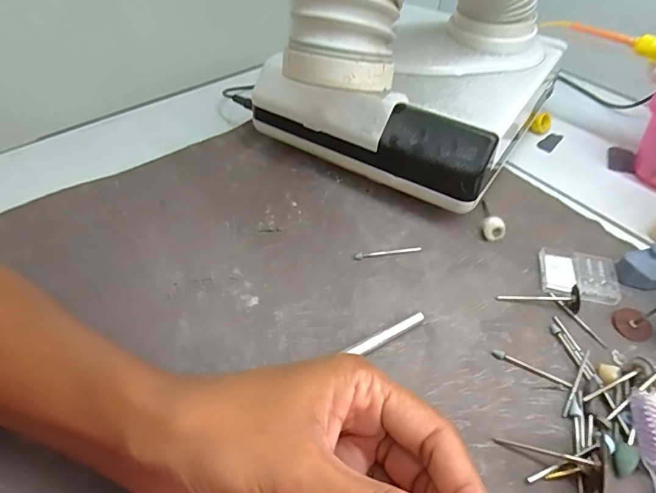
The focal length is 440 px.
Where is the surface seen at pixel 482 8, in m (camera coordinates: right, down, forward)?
(0.110, -0.170, 0.312)

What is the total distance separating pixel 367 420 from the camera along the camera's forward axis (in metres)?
0.17

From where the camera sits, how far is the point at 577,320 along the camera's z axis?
264mm

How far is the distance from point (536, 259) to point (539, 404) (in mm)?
103

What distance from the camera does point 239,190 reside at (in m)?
0.35

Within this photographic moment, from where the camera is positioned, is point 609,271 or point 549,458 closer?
point 549,458

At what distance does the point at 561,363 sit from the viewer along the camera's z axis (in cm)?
24.6

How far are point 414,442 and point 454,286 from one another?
0.14 m

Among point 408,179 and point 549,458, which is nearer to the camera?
point 549,458

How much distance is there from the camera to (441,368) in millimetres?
247

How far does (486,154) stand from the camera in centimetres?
27.9

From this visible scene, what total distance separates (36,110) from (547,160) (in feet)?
1.46

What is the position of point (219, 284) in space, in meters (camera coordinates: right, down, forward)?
(-0.070, 0.024, 0.283)

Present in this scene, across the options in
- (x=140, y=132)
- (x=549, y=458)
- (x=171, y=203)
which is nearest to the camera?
(x=549, y=458)

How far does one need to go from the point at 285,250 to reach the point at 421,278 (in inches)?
3.72

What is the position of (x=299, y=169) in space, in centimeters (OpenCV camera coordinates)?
(-2.3, -6.3, 36.2)

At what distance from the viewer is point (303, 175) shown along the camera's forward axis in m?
0.36

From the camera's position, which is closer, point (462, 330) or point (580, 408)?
point (580, 408)

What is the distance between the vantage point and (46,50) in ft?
0.98

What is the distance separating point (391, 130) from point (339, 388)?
0.19 m

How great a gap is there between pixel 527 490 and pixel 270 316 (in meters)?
0.16

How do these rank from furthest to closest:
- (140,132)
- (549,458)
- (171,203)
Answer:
1. (140,132)
2. (171,203)
3. (549,458)

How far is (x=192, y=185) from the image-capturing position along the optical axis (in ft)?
1.13
